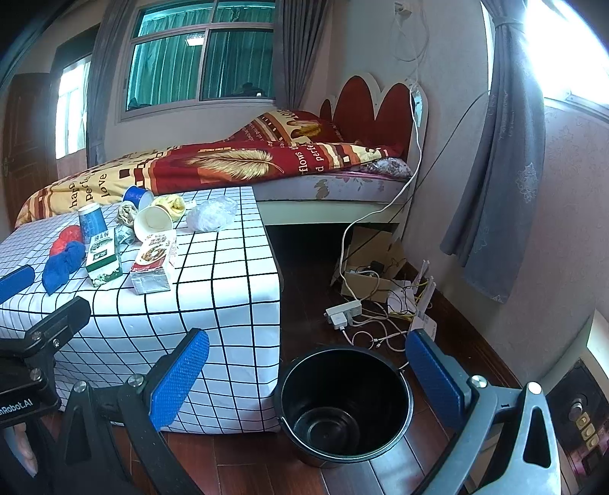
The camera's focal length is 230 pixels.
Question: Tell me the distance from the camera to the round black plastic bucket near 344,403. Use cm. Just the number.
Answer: 51.2

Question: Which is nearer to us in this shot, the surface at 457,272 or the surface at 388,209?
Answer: surface at 457,272

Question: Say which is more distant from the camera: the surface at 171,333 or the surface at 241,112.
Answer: surface at 241,112

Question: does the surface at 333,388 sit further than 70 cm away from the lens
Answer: No

